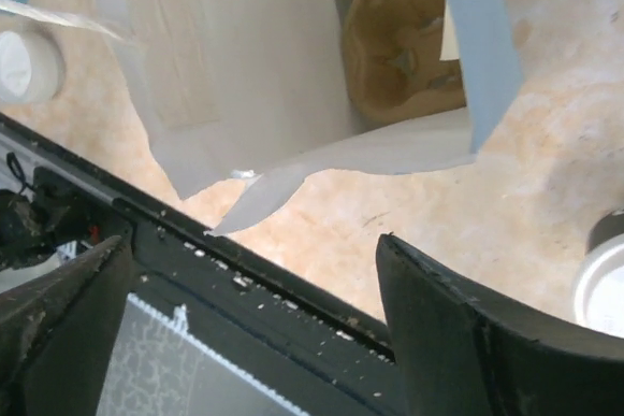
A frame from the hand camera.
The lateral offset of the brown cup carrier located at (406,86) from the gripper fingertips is 10.9 cm to the right.
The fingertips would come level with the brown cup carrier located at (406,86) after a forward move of 19.2 cm.
